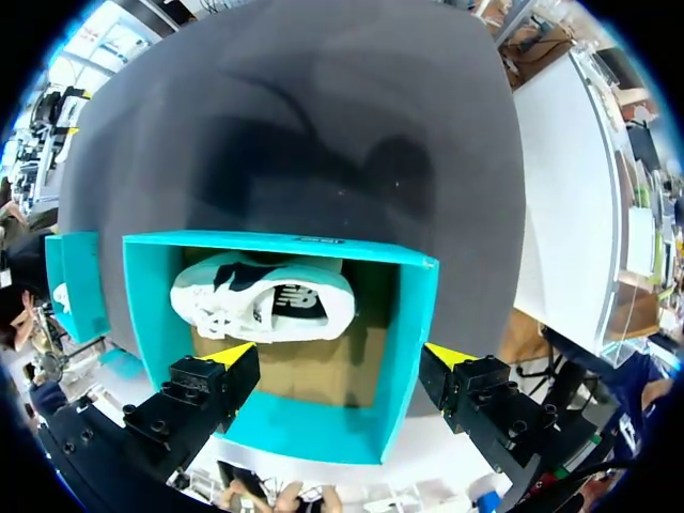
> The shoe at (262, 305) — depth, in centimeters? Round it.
It's roughly 23 centimeters from the lens.
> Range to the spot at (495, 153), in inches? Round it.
About 11 inches.
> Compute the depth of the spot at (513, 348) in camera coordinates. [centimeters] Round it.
Close to 108 centimeters.
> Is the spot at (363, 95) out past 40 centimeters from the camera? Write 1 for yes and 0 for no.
0
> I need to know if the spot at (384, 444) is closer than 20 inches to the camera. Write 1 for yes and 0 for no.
1
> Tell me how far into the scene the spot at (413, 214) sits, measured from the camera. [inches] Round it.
It's roughly 12 inches from the lens.
